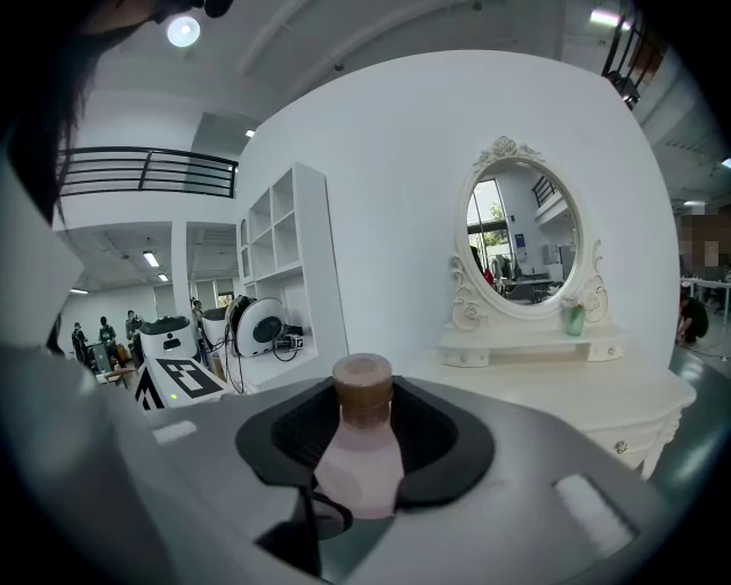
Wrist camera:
Operator: how far between the brown cap at x=362, y=383 and pixel x=507, y=358
[cm]
Robot: 66.5 cm
Operator: How much depth separates the brown cap at x=362, y=383 from pixel x=408, y=319? [cm]
Robot: 72.1 cm
Operator: Tell me how far into the scene pixel x=290, y=194 sits, measured from the camera. [cm]
Robot: 106.7 cm
Operator: Find the depth of pixel x=330, y=283. [cm]
Robot: 101.2 cm
Operator: Which of pixel x=352, y=341 or pixel x=481, y=170 is the shorter distance from the camera?
Robot: pixel x=481, y=170
Operator: Distance of pixel x=432, y=309 from the lens? [cm]
Robot: 73.2 cm
Operator: dist pixel x=408, y=319 to pixel x=290, y=194? [cm]
Robot: 112.8 cm
